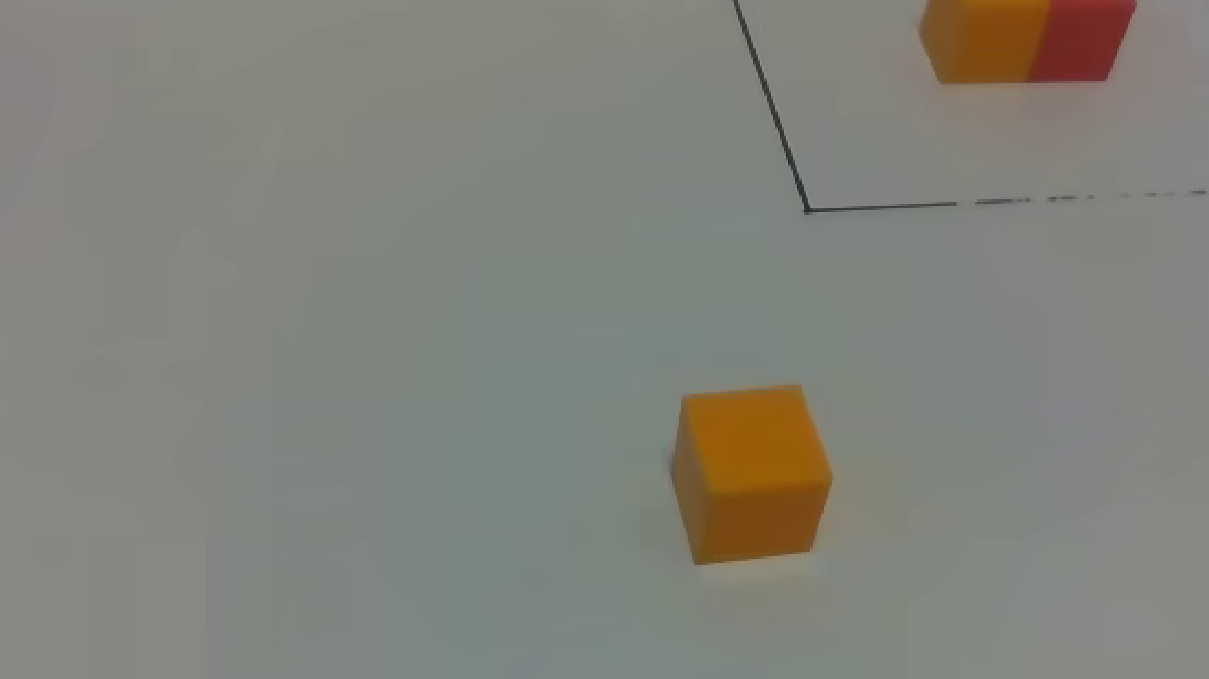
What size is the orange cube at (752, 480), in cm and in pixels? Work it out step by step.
Actual size ≈ 5.2 cm
Edges: (743, 391), (760, 557)
Size in pixels = sqrt((760 - 743)^2 + (557 - 391)^2) = 167 px
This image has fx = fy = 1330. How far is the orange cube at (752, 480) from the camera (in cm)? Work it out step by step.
Distance from the camera = focal length * actual size / size in pixels = 1330 * 5.2 / 167 = 41.4 cm
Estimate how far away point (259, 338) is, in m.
0.467
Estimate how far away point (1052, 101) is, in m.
0.575
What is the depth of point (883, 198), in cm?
53.0
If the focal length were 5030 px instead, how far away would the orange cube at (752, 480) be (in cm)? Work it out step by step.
Distance from the camera = focal length * actual size / size in pixels = 5030 * 5.2 / 167 = 156.6 cm
